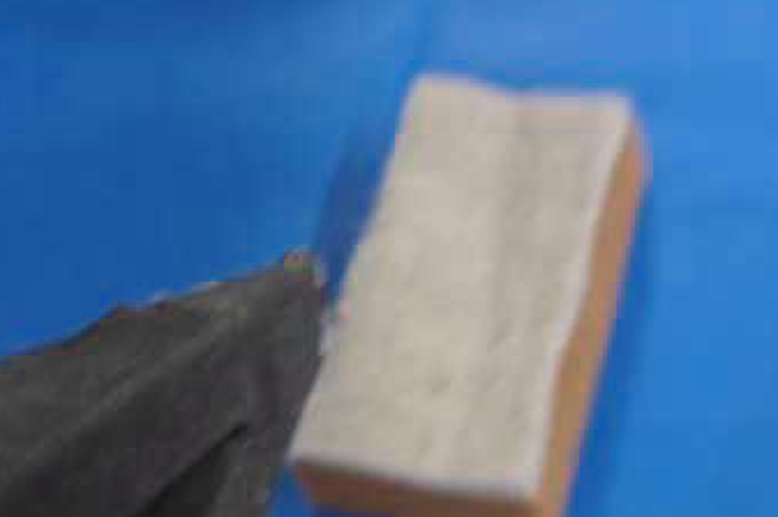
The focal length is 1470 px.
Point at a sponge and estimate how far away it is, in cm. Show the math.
Pixel: (469, 326)
Endpoints: (346, 270), (608, 335)
Size in pixels = sqrt((608 - 346)^2 + (335 - 270)^2) = 270 px
Actual size ≈ 6.1 cm
Depth = focal length * actual size / size in pixels = 1470 * 6.1 / 270 = 33.2 cm
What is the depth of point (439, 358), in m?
0.303
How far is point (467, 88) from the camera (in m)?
0.346
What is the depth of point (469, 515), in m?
0.303
